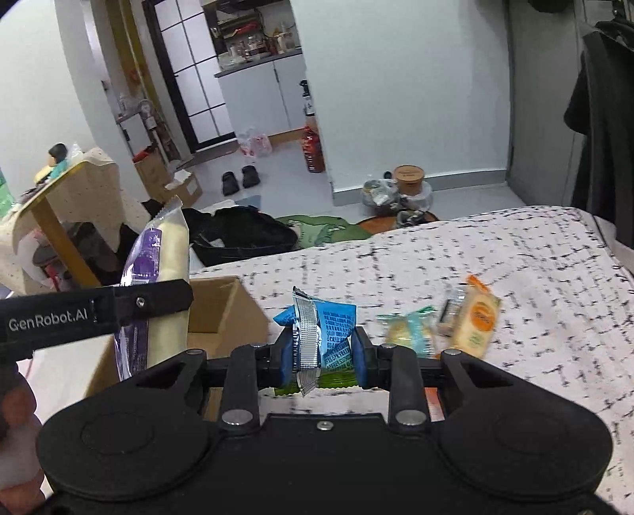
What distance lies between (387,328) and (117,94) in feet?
10.55

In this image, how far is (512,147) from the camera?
117.8cm

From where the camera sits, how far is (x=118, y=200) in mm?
803

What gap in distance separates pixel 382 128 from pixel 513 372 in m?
1.22

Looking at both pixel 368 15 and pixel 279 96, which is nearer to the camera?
pixel 368 15

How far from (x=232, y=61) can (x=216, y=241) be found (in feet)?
6.08

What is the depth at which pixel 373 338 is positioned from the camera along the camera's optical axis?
319mm

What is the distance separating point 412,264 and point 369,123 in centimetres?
104.8

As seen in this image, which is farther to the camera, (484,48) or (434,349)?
(484,48)

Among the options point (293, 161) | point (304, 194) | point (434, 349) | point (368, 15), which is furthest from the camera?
point (293, 161)

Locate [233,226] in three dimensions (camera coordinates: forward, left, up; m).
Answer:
(1.083, 0.346, 0.136)

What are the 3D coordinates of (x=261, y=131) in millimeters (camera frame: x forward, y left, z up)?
(2330, 542, 1115)

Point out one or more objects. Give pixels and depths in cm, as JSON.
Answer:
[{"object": "blue snack packet", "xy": [333, 329], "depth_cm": 13.5}, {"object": "patterned bedspread", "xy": [515, 258], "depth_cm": 31.7}, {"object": "orange-and-yellow packet", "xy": [475, 317], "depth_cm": 26.5}, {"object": "box", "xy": [234, 312], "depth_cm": 27.3}]

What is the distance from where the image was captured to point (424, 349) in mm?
270

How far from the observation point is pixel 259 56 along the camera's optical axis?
6.375ft

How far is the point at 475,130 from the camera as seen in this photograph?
1177mm

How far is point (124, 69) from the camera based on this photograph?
6.727 feet

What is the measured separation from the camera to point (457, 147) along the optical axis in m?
1.25
